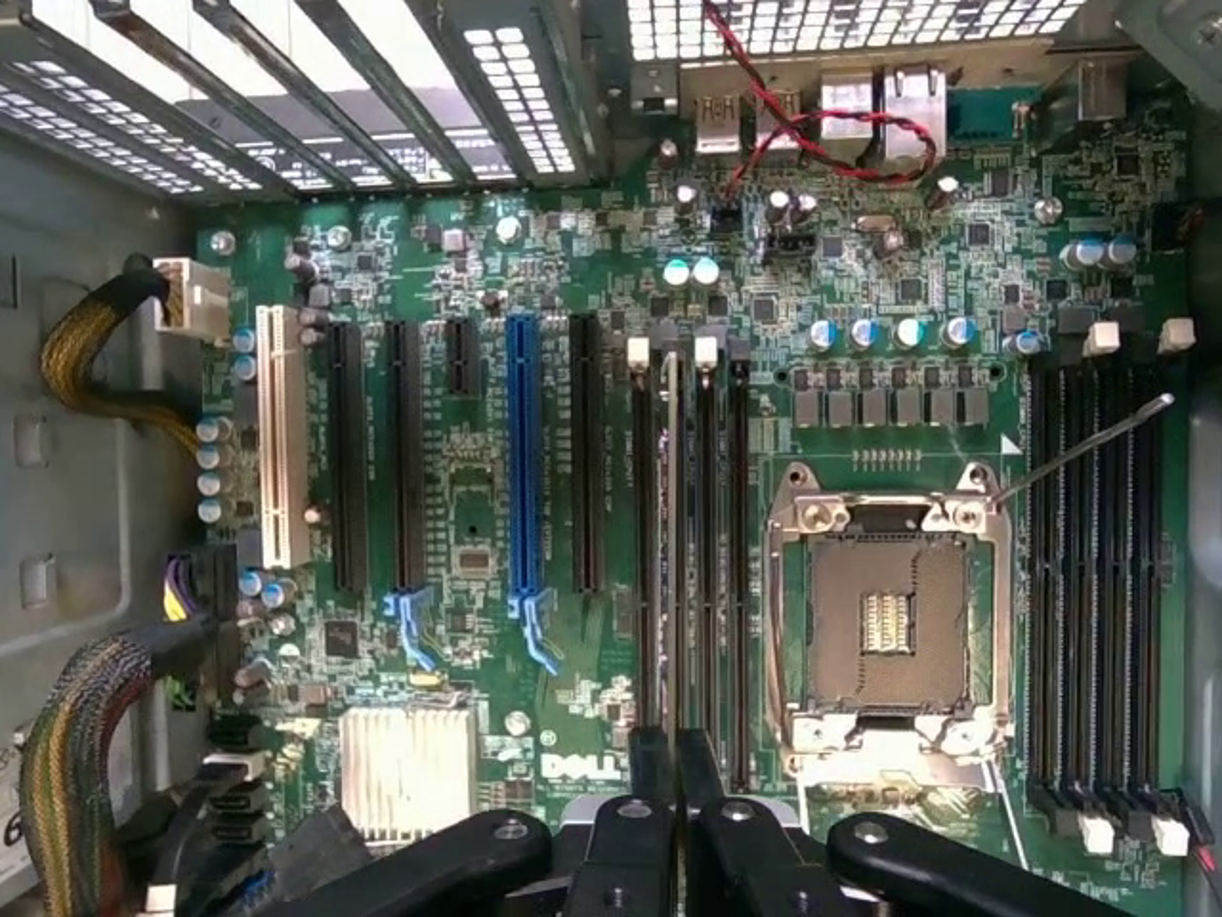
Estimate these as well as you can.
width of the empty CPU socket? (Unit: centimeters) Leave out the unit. 4.9
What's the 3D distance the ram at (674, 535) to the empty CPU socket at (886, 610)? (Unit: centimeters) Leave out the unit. 7.2
